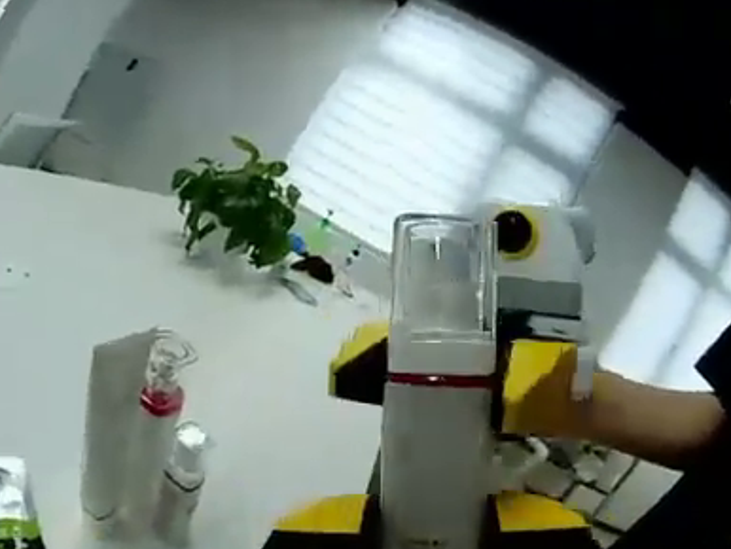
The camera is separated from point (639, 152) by 2.185m.
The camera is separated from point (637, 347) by 2.229m.
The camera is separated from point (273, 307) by 1.009m.
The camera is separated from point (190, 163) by 2.595m.
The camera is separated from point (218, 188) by 0.978m.
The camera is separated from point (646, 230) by 2.198m.
